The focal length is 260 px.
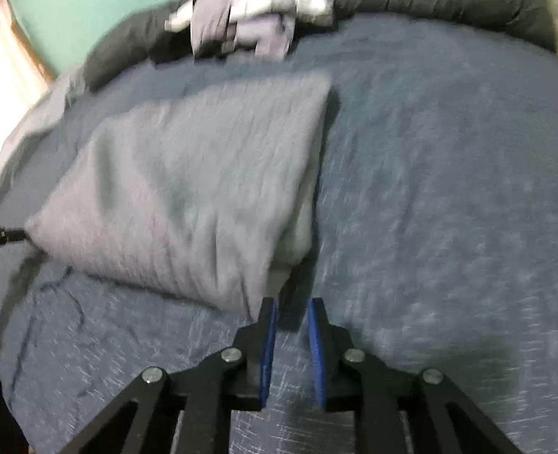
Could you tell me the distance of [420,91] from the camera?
10.19 inches

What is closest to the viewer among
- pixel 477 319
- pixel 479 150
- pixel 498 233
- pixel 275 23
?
pixel 477 319

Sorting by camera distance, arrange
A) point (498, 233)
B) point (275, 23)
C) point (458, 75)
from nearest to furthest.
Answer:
point (498, 233) < point (458, 75) < point (275, 23)

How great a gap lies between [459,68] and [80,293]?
636 millimetres

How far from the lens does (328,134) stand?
0.806 ft

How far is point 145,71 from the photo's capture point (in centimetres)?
64.0

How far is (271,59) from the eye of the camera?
0.404 m

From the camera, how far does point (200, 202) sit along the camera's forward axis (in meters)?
0.201

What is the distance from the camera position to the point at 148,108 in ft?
1.187

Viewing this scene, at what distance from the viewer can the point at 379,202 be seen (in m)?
0.192

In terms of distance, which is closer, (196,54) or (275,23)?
(275,23)

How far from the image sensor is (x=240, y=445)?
118 millimetres

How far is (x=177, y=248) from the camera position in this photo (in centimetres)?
17.4

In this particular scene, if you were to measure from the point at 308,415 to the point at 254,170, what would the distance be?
7.30 inches

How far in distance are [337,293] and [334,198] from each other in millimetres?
78

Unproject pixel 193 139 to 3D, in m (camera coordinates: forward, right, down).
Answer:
(0.269, -0.098, -0.100)

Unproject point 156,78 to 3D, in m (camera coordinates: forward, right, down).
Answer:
(0.543, -0.331, -0.397)

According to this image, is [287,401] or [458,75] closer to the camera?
[287,401]

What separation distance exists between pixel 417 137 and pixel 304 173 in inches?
5.10

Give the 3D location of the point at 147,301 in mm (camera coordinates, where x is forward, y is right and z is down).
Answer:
(200, -118, 65)

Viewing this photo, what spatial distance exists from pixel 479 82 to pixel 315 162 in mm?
324

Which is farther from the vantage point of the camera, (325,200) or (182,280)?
(325,200)

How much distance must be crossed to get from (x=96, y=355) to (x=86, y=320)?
4.8cm
